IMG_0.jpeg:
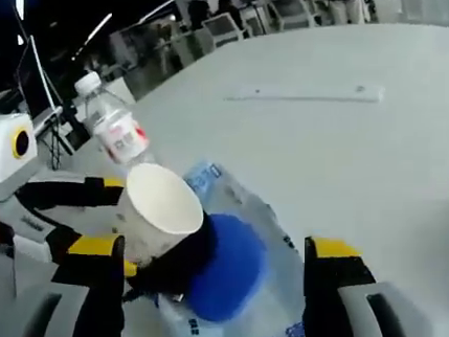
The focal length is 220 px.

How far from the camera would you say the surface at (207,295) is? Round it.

15 centimeters

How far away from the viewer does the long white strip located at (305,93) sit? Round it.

35 centimeters

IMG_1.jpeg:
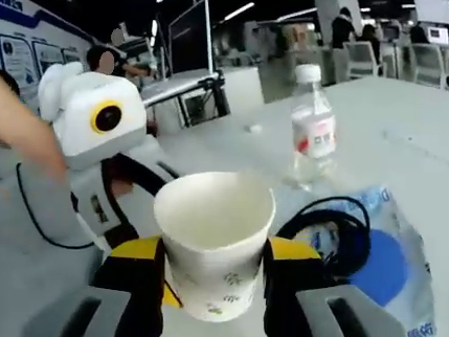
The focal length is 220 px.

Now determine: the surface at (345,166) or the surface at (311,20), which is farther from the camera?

The surface at (311,20)

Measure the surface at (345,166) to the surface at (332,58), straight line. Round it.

342 centimeters

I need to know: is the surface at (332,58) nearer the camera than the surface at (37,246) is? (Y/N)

N

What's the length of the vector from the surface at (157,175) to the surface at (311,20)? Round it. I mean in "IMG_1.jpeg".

532 centimeters

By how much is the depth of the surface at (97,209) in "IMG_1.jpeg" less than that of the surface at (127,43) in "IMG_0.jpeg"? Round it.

382 centimeters

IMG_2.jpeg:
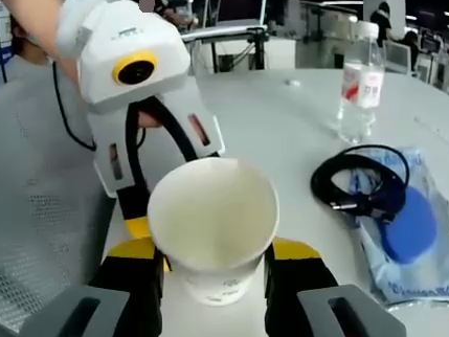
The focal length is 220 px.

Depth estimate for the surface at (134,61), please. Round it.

10 centimeters

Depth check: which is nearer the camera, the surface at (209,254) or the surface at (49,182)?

The surface at (209,254)

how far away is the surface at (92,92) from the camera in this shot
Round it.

11 centimeters

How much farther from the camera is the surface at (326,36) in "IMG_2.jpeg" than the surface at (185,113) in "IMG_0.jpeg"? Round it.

326 centimeters

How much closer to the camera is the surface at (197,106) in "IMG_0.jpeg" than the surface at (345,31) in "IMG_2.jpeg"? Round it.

303 centimeters

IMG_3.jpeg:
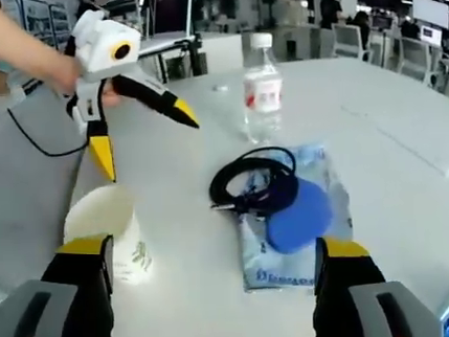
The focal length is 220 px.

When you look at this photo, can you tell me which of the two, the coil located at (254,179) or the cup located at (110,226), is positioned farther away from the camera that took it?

The coil

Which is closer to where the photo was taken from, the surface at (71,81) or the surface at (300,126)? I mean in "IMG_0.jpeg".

The surface at (300,126)

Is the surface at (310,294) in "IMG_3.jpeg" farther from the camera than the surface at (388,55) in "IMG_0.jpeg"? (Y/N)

N

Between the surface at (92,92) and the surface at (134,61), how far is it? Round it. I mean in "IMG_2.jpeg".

4 centimeters

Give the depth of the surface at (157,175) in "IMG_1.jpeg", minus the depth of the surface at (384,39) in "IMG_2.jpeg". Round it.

-192 centimeters

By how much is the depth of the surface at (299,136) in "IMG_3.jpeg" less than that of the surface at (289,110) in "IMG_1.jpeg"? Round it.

28 centimeters

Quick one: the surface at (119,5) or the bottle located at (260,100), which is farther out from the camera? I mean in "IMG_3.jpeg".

The surface at (119,5)

